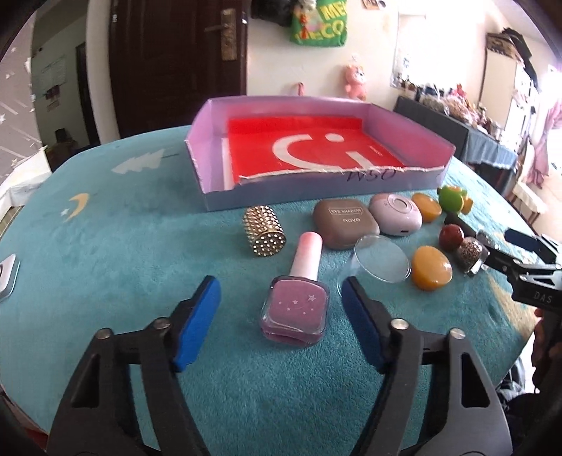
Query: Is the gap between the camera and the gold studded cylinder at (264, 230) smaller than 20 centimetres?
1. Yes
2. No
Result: 1.
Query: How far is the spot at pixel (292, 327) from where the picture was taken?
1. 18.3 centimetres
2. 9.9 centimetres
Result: 2.
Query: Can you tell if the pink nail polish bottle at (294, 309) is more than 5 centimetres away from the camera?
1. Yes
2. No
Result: 1.
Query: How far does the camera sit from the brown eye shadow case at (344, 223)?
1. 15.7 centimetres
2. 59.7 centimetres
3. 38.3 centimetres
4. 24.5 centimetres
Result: 1.
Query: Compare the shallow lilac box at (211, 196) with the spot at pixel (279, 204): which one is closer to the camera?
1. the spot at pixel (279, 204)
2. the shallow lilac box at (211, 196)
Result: 2.
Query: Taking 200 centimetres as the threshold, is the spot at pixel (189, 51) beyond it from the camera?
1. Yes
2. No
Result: 2.
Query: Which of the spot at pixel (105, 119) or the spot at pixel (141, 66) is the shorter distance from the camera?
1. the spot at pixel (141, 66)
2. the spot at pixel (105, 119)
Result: 1.
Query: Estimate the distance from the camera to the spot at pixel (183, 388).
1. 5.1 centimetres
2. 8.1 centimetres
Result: 2.
